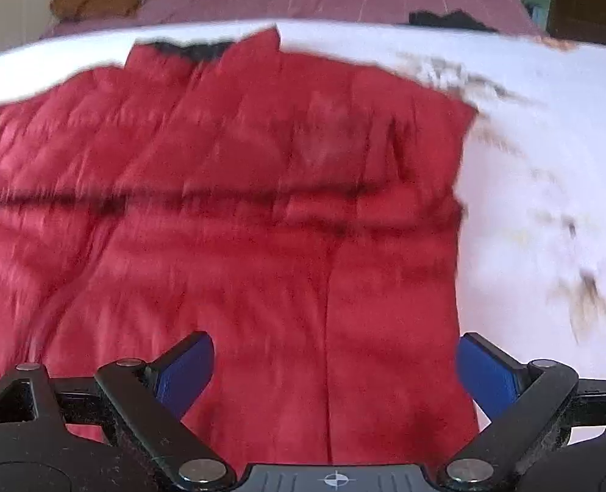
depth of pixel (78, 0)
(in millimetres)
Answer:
about 1535 millimetres
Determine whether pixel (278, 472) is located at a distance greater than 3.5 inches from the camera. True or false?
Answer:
false
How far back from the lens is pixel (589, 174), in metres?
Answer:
about 0.336 metres
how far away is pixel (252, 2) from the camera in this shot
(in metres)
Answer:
about 1.630 metres
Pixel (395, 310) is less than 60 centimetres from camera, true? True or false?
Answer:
true
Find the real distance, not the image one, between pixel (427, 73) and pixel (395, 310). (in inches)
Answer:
about 13.4 inches
